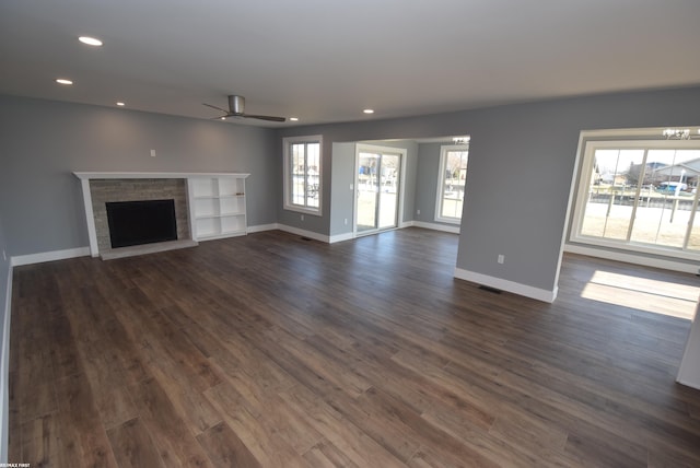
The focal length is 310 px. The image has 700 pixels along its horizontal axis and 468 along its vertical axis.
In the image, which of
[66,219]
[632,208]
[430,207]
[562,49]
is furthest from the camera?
[430,207]

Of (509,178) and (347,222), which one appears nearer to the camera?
(509,178)

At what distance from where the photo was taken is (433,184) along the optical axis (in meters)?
8.41

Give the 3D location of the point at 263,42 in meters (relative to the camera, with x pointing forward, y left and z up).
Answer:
(2.19, 0.61, 1.35)

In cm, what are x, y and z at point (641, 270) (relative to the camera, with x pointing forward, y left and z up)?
(547, -511, -64)

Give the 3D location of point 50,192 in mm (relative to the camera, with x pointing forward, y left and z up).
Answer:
(4852, 4654, 638)

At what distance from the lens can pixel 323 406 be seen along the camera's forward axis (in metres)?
2.21

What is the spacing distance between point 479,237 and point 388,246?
2.38 m

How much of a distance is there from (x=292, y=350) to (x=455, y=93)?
10.3 feet

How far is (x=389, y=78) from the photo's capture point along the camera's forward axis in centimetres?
294

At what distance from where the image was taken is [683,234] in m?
5.59

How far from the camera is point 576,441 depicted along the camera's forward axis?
6.50ft

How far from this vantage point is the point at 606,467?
1.81m

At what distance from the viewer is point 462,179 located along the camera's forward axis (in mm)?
8047

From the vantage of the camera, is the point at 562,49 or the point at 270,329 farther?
the point at 270,329

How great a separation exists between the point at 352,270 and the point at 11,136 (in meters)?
5.30

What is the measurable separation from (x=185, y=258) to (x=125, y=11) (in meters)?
4.22

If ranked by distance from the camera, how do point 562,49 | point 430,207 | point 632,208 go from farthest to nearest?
point 430,207
point 632,208
point 562,49

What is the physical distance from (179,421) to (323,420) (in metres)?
0.93

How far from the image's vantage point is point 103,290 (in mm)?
3955

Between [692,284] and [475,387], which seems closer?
[475,387]

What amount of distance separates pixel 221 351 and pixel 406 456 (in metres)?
1.78

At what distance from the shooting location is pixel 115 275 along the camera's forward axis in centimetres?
448
